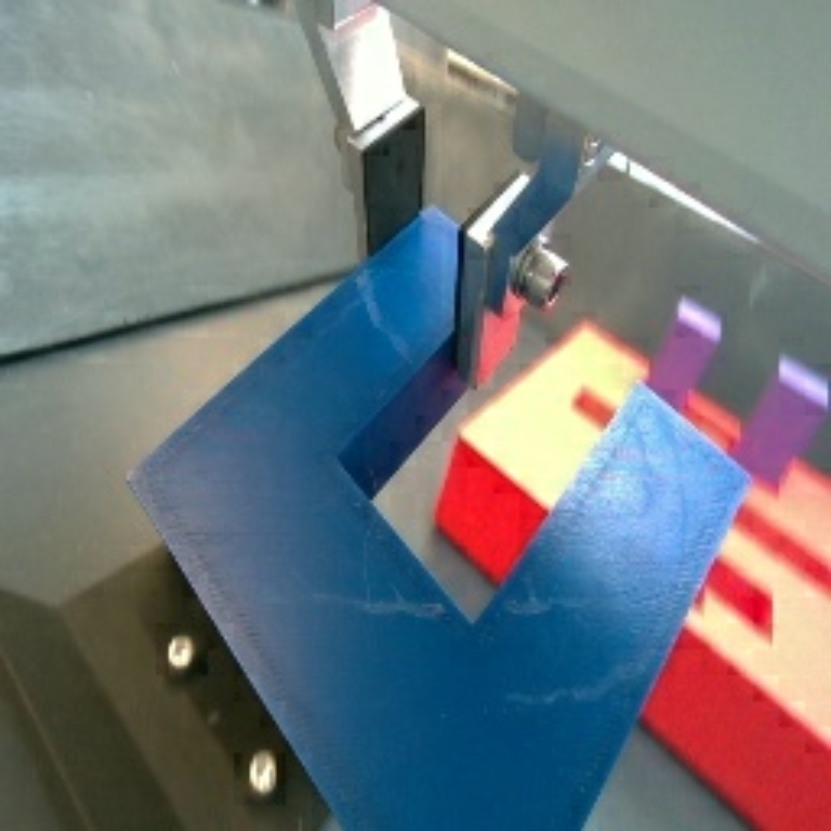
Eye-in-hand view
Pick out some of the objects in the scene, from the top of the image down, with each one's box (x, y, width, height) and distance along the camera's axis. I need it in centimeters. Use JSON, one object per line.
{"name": "purple plastic peg", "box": [646, 299, 75, 110], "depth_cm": 35.5}
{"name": "purple plastic peg", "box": [734, 357, 94, 130], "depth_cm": 33.0}

